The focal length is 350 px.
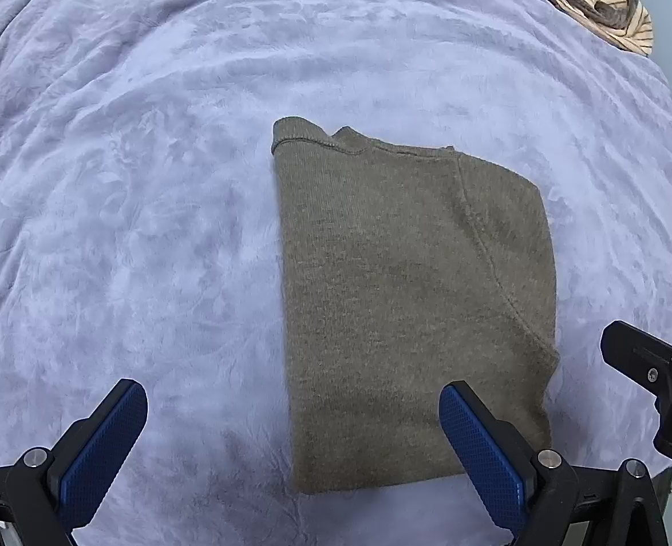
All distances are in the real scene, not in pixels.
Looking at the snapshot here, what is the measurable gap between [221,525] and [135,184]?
323mm

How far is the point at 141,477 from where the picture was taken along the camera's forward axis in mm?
227

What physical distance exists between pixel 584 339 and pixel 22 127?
27.45 inches

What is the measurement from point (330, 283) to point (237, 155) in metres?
0.165

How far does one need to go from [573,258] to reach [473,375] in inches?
6.89

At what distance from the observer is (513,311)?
0.815ft

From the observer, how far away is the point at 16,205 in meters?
0.280

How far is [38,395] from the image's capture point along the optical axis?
0.236 metres

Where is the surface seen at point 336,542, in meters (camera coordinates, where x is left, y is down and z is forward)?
(-0.008, 0.217, 0.226)

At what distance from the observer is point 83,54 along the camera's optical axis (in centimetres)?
32.4

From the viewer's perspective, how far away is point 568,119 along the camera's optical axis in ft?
1.176

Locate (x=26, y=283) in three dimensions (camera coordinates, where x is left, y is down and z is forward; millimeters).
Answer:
(319, 10, 264)

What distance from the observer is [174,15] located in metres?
0.364

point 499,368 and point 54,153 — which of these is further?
point 54,153

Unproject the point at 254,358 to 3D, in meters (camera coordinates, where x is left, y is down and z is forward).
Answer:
(0.063, 0.067, 0.266)

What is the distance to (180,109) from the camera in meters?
0.321

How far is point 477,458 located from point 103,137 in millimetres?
425

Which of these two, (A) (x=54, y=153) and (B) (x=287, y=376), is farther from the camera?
(A) (x=54, y=153)

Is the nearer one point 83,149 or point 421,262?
point 421,262

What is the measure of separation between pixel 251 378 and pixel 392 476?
131 millimetres

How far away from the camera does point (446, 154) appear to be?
29.3 centimetres
